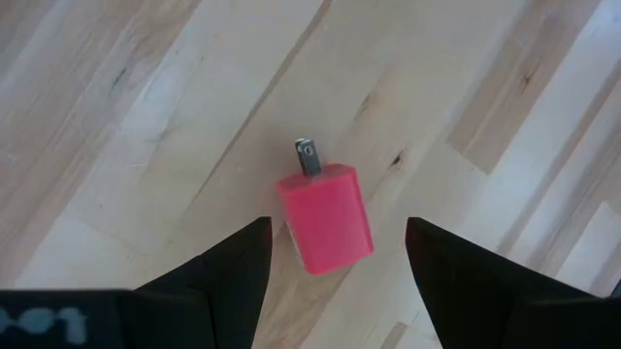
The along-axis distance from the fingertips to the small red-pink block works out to 1.9 cm.
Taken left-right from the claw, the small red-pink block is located 0.5 cm left.
